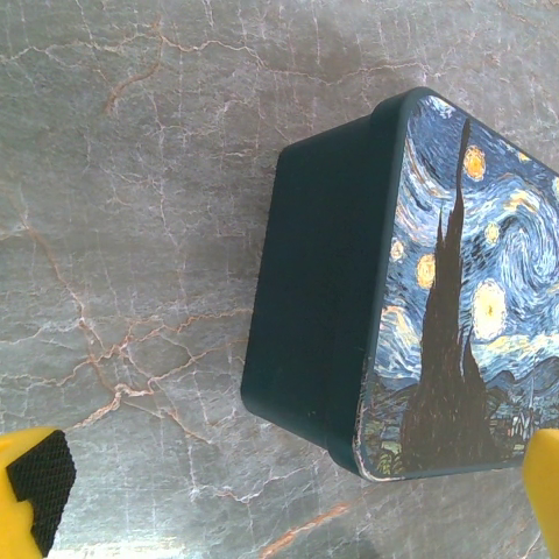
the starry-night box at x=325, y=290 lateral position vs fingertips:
1.0 cm right
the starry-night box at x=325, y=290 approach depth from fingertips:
7.4 cm
